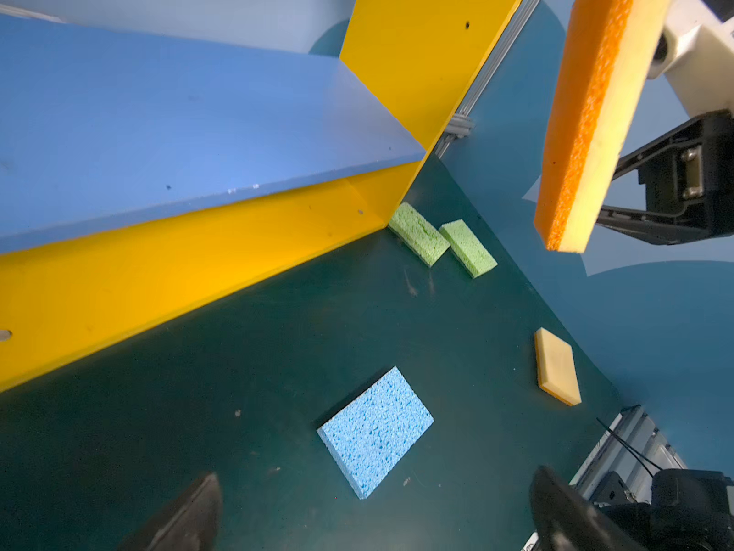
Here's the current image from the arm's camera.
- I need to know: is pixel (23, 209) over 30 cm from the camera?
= No
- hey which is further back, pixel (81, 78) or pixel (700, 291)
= pixel (700, 291)
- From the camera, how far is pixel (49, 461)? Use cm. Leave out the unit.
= 22.0
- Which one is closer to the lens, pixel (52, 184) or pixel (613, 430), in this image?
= pixel (52, 184)
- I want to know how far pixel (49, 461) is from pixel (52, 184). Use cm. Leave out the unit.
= 18.5
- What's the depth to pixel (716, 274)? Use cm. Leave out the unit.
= 48.5
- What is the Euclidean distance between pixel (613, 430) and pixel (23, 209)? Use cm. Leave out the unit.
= 75.2
